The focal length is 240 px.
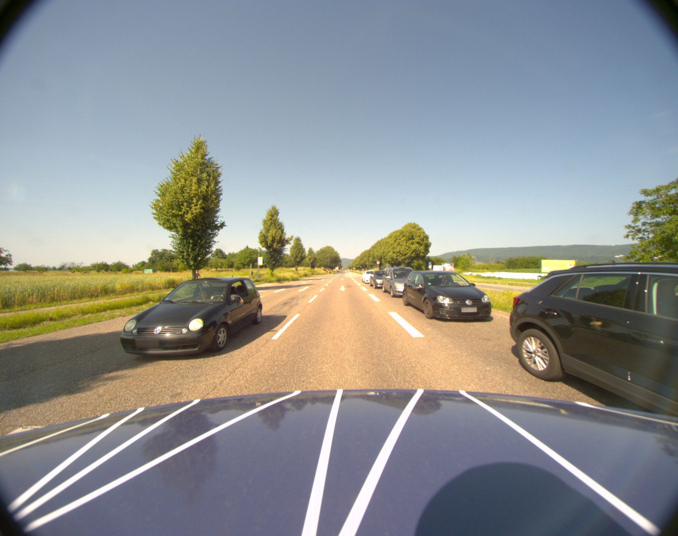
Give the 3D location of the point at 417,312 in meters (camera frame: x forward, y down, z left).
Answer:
(8.98, 1.59, -2.91)

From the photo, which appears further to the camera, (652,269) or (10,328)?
(652,269)

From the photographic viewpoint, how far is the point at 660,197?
20819 millimetres

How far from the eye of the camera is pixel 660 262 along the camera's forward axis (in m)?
19.6

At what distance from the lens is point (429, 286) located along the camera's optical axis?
877cm

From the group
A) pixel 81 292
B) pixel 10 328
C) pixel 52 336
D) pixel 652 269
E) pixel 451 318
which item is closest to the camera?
pixel 451 318

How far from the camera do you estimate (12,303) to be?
11564mm

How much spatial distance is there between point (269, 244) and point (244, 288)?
30365mm

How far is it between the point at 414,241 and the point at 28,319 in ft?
249

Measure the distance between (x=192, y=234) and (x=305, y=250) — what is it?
135 feet

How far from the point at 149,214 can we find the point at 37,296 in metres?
6.88

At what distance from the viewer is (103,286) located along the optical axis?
16.0 metres

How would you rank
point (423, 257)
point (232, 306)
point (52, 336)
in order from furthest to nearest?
1. point (423, 257)
2. point (52, 336)
3. point (232, 306)

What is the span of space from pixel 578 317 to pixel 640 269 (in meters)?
28.7

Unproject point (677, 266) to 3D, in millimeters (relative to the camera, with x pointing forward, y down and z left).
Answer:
(18769, -362, -26612)

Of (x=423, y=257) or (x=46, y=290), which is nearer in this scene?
(x=46, y=290)

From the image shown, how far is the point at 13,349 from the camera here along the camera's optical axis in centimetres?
565

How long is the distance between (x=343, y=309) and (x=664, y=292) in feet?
27.5

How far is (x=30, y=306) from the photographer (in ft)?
40.2

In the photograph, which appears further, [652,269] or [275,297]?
[652,269]

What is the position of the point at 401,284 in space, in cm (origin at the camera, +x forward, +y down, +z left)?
(1229, 71, -315)

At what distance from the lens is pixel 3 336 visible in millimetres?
7172

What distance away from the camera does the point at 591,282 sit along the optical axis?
9.45 ft
